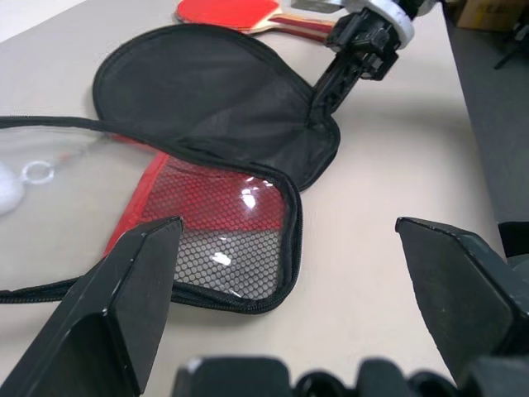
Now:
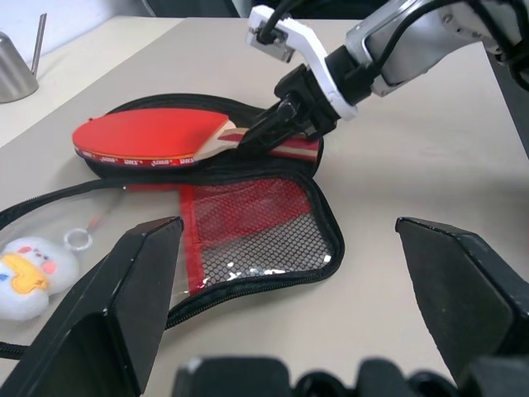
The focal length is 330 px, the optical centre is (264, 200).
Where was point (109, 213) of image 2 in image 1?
[81, 155]
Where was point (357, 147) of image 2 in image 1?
[371, 175]
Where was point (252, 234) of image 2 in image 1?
[203, 231]
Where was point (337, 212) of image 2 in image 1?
[311, 241]
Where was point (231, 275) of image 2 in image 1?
hidden
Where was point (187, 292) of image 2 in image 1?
hidden
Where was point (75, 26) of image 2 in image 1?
out of view
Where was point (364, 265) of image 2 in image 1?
[309, 314]
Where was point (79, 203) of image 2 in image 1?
[58, 135]
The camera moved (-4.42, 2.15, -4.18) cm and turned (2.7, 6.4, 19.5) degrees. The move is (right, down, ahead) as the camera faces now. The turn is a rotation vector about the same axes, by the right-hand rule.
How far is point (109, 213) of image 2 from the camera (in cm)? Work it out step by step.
Same point in image 1: (81, 155)
Lens distortion: small
Without the rotation = (81, 155) rotated by (-2.7, -6.4, -19.5) degrees = (28, 242)
Parallax in x = 28 - 109 = -81 px
Pixels from centre = 28 - 264 = -236 px
Depth = (focal length * move right - pixels from centre * move ahead) / parallax = (330 * (-4.42) - (-236) * (-4.18)) / (-81) = (-1458.6 - 986.48) / (-81) = -2445.08 / (-81) = 30.2 cm
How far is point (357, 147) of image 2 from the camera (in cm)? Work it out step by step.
Same point in image 1: (371, 175)
Lens distortion: small
Without the rotation = (371, 175) rotated by (-2.7, -6.4, -19.5) degrees = (321, 164)
Parallax in x = 321 - 357 = -36 px
Pixels from centre = 321 - 264 = 57 px
Depth = (focal length * move right - pixels from centre * move ahead) / parallax = (330 * (-4.42) - 57 * (-4.18)) / (-36) = (-1458.6 - (-238.26)) / (-36) = -1220.34 / (-36) = 33.9 cm
